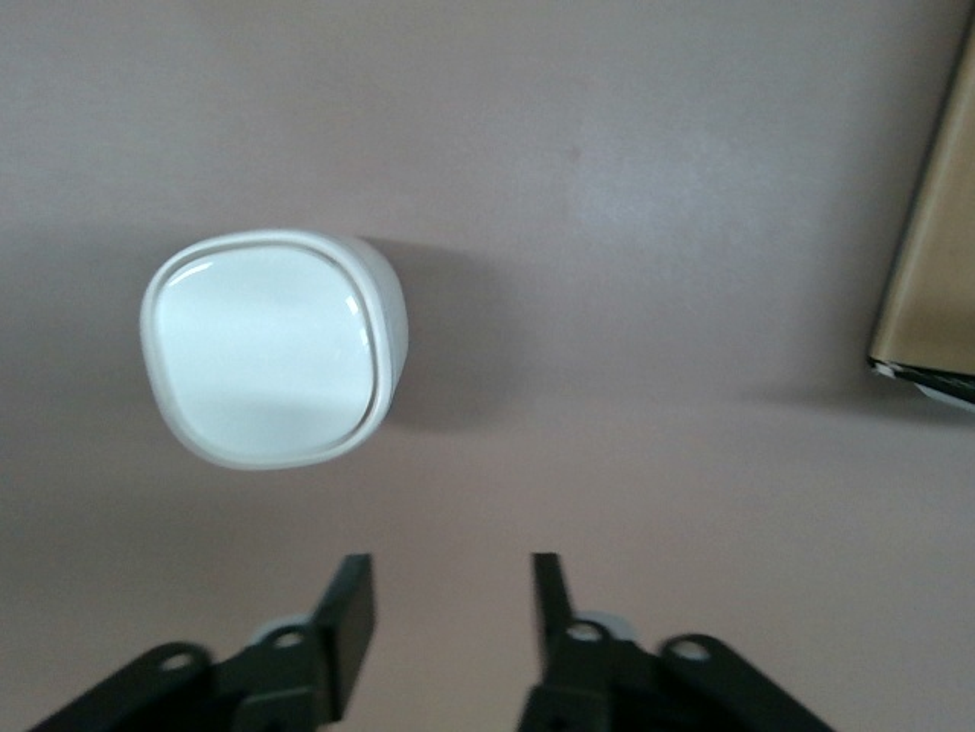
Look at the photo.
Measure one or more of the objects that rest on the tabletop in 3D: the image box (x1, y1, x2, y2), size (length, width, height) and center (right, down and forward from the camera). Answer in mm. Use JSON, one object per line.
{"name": "white plastic container", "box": [140, 230, 408, 470], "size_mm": [134, 130, 132], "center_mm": [-123, -22, 389]}

